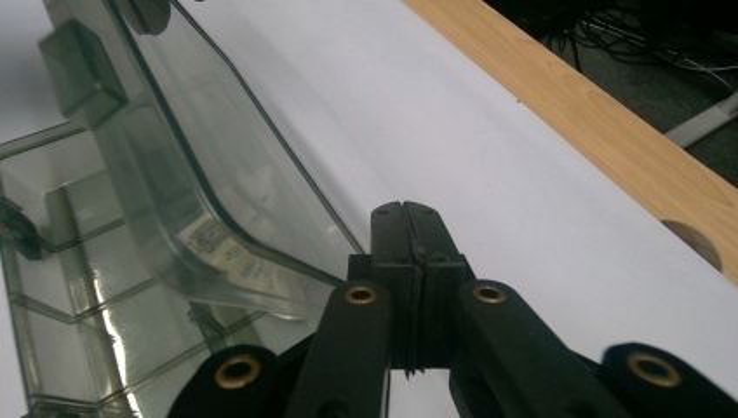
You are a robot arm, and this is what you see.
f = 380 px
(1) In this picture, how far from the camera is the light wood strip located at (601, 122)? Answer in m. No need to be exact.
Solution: Maybe 0.32 m.
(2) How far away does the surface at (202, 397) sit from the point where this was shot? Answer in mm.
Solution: Roughly 51 mm.
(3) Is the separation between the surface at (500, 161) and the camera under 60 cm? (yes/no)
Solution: Yes
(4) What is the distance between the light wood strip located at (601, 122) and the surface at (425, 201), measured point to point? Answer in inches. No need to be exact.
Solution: Around 7 in.
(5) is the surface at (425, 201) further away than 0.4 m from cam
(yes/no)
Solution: No
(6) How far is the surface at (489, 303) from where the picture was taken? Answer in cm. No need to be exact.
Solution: I'd say 7 cm.
